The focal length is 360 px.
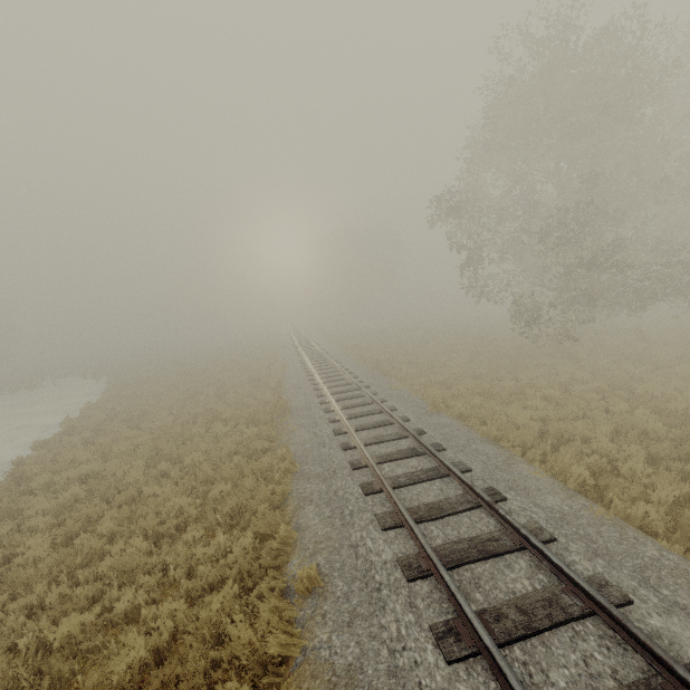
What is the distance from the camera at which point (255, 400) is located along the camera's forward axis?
62.5 feet

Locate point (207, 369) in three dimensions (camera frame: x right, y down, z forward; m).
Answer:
(-11.49, 2.04, 29.70)

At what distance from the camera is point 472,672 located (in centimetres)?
387

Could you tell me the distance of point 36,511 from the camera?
9.68 meters

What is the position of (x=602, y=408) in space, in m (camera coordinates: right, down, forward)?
(8.38, 2.07, 11.68)

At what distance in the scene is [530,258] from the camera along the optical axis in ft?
86.7

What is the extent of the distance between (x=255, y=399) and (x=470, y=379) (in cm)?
1104

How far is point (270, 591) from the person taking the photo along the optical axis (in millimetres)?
5927

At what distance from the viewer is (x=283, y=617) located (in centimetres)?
523

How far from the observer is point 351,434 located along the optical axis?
10.8 m

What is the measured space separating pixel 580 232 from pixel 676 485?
13.8m

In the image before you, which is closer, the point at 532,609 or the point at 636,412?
the point at 532,609

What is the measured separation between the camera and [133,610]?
5976 mm

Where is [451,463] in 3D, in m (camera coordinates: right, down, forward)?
(2.49, 2.78, 8.33)

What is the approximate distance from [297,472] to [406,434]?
328cm

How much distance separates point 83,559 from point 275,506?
3.91 meters

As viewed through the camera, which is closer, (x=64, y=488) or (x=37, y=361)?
(x=64, y=488)

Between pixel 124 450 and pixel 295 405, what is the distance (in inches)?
257

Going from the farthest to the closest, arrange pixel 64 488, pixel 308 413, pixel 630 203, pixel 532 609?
pixel 630 203
pixel 308 413
pixel 64 488
pixel 532 609

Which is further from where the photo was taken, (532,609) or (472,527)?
(472,527)

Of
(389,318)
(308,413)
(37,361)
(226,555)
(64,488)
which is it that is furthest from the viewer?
(37,361)
